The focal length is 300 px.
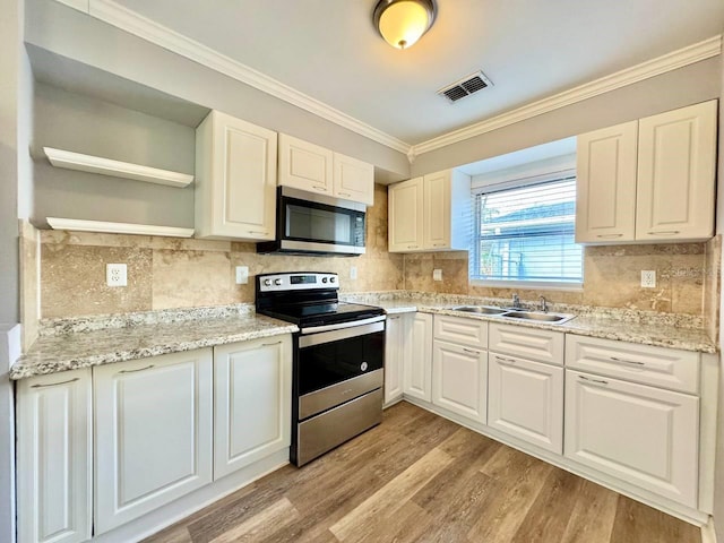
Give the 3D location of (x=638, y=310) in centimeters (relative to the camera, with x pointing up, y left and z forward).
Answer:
(-27, -189, 209)

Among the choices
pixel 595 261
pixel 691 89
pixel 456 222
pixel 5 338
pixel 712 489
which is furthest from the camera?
pixel 456 222

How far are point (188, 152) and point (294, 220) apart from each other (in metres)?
0.82

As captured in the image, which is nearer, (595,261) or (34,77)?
(34,77)

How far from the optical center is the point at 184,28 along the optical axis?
5.34 feet

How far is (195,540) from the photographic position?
4.64 feet

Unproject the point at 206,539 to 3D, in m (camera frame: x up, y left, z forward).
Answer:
(-1.24, 0.72, 1.42)

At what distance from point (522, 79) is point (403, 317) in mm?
1968

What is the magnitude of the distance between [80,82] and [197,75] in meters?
0.56

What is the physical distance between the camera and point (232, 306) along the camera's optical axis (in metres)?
2.21

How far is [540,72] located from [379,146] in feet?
4.43

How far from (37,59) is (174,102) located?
1.80ft

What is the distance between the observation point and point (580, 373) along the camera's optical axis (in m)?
1.83

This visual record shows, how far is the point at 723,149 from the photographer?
1.61m

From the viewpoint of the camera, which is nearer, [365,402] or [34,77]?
[34,77]

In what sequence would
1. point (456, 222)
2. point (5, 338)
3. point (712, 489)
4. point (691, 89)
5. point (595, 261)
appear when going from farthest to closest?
point (456, 222) → point (595, 261) → point (691, 89) → point (712, 489) → point (5, 338)

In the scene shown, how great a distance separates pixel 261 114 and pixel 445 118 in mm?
1475

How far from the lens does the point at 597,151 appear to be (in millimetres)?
2027

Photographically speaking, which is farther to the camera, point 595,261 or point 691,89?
point 595,261

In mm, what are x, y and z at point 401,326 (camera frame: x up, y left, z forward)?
(-498, -354, 2766)

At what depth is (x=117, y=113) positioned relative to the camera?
70.8 inches

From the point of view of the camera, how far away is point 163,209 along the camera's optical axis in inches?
76.9

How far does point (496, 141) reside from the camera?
8.41 ft
